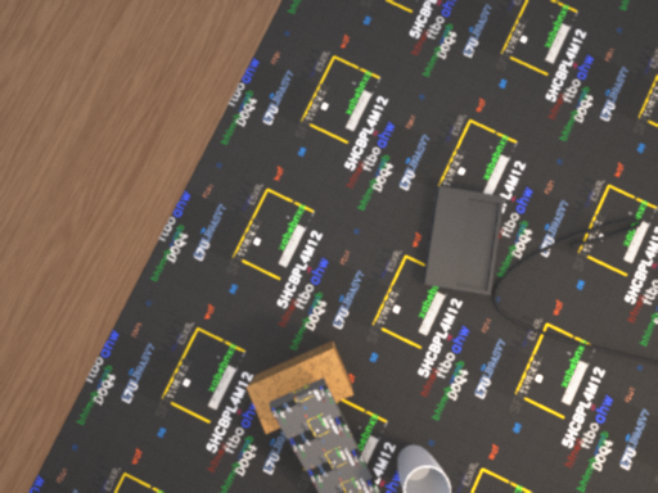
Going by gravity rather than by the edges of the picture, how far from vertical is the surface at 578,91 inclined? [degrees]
90
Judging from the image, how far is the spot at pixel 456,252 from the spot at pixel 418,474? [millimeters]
292
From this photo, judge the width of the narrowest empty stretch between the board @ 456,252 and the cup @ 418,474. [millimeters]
206
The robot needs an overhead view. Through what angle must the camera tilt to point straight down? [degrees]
4
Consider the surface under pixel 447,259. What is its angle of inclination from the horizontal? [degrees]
0
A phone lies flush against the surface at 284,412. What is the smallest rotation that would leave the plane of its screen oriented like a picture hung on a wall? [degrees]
62
